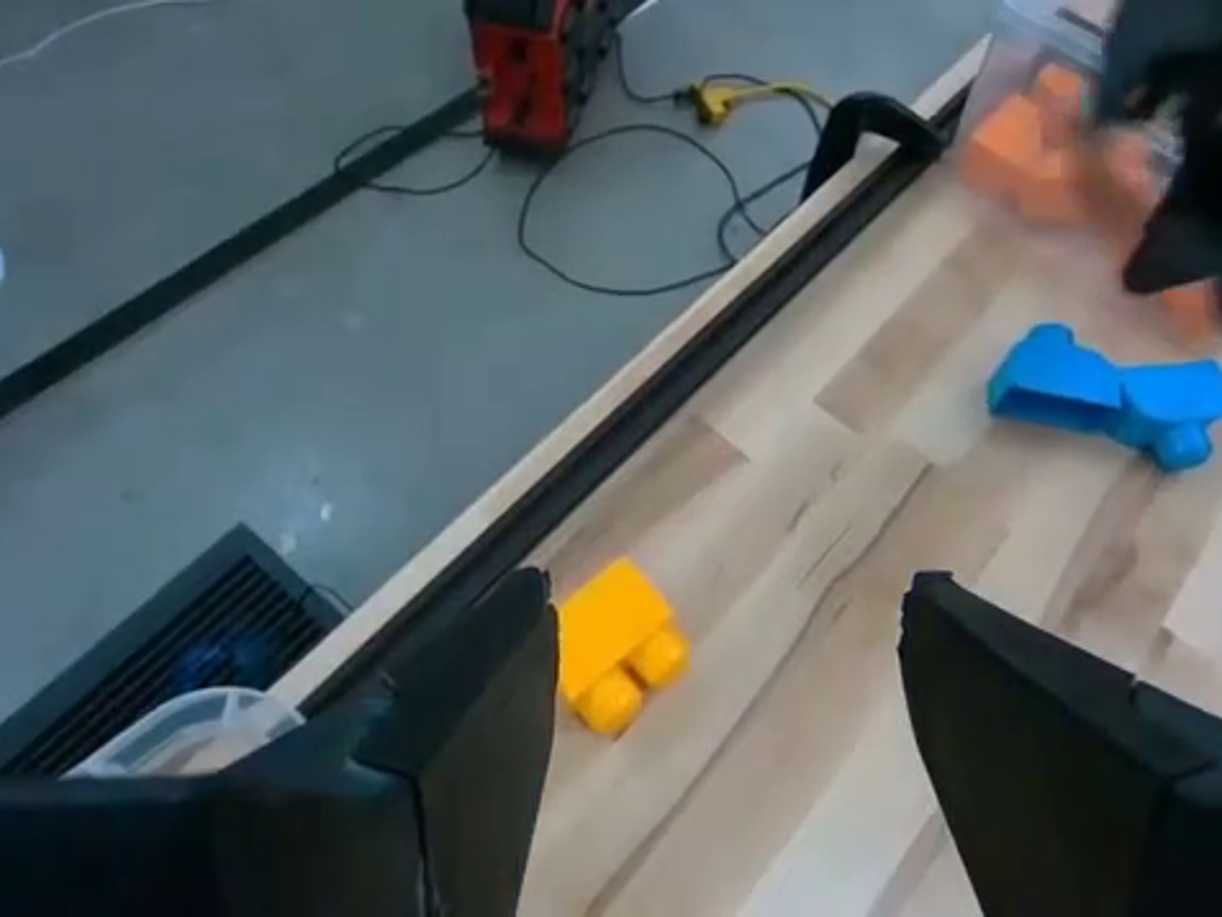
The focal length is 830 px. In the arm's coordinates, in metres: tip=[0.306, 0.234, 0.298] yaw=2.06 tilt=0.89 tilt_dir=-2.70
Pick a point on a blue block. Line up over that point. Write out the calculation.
Blue block: at (1153, 404)
Spot straight below the gripper: (648, 852)
Gap right in the image ≈ 0.280 m
Gap up in the image ≈ 0.225 m
Image right, in the arm's axes = (cos(yaw), sin(yaw)) = (cos(2.06), sin(2.06)) = (-0.470, 0.883)
Image up, in the arm's axes = (-sin(yaw), cos(yaw)) = (-0.883, -0.470)
Move = gap right × image right + gap up × image up = 0.280 × (-0.470, 0.883) + 0.225 × (-0.883, -0.470) = (-0.330, 0.141) m
Goal = tip + move = (0.306, 0.234) + (-0.330, 0.141) = (-0.024, 0.375) m
Length of the move = √((-0.330)² + 0.141²) = 0.359 m
Lined up to begin with (within 0.02 m)? 0.359 ≥ 0.02, so no
